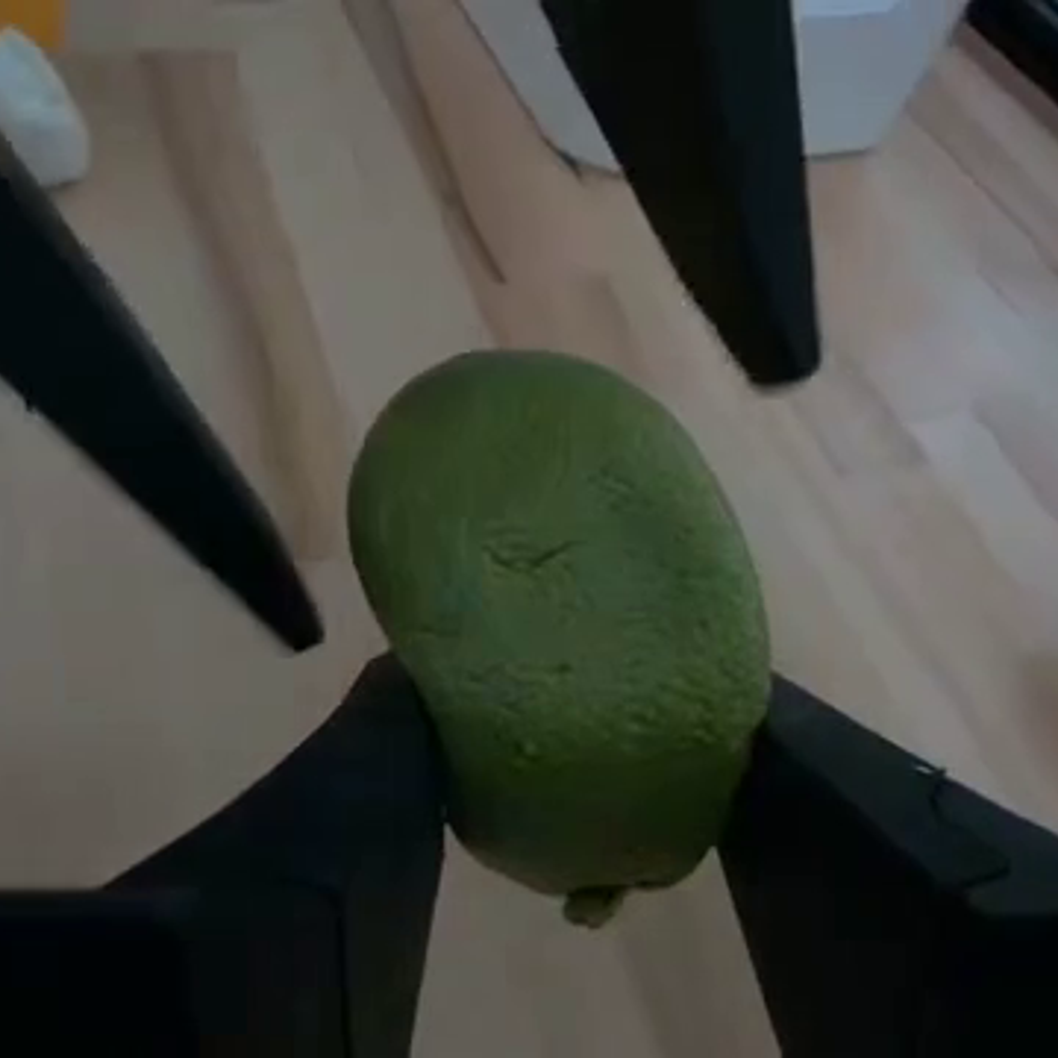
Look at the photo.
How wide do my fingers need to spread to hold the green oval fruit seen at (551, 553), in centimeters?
3.4 cm
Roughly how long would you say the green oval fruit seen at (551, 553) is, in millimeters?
57 mm
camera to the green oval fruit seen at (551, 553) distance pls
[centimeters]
9.0 cm
